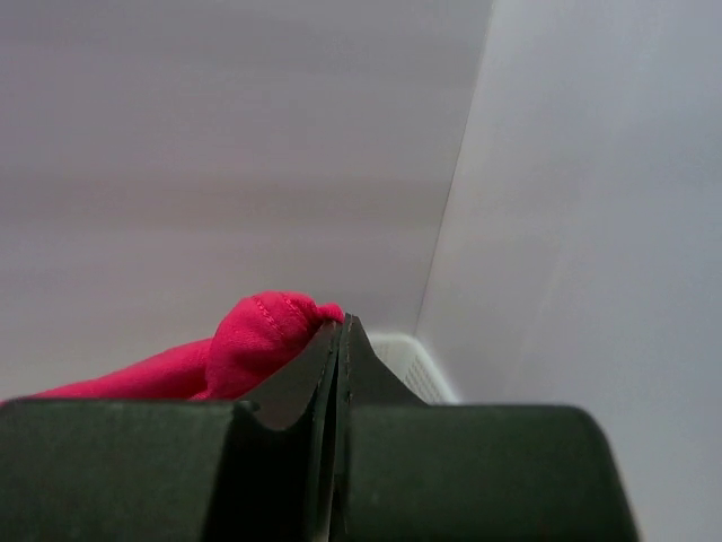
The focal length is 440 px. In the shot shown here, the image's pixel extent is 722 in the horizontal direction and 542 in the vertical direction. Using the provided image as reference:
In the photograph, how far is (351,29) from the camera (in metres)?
0.514

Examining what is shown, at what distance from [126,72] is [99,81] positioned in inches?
1.18

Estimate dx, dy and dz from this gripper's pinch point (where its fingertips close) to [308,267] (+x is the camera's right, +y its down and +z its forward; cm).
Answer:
(-7.2, -3.3, 51.0)

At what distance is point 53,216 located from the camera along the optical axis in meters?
0.523

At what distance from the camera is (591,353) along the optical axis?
425 millimetres

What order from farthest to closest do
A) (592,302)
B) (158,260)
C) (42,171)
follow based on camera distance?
1. (158,260)
2. (42,171)
3. (592,302)

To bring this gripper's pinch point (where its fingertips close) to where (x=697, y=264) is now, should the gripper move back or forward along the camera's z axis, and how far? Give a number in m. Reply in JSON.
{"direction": "forward", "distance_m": 0.181}

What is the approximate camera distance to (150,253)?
0.580 m

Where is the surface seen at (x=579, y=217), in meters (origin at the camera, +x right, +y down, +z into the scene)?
(0.215, -0.060, 0.433)

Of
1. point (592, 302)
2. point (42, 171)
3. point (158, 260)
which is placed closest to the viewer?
point (592, 302)

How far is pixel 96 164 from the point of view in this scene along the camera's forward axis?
0.509 m

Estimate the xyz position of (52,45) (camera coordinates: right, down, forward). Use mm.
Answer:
(-313, -235, 443)

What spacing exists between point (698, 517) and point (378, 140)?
50.7cm

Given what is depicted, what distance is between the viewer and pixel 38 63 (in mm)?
447

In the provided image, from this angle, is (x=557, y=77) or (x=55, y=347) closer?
(x=557, y=77)

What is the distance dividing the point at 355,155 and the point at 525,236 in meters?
0.244

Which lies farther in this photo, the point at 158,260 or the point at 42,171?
the point at 158,260

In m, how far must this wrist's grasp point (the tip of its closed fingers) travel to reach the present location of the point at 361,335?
0.027

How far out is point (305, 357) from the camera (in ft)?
0.342

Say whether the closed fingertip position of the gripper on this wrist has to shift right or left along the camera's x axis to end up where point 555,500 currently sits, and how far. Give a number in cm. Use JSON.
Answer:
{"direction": "right", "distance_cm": 1.9}

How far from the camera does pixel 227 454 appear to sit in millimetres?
34

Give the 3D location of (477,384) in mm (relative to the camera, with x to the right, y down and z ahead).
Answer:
(160, 146, 606)

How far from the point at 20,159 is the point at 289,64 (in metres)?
0.318

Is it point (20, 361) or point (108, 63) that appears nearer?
point (108, 63)

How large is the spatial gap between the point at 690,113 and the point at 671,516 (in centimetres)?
31.9

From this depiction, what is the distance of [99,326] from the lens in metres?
0.609

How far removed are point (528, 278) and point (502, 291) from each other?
0.165ft
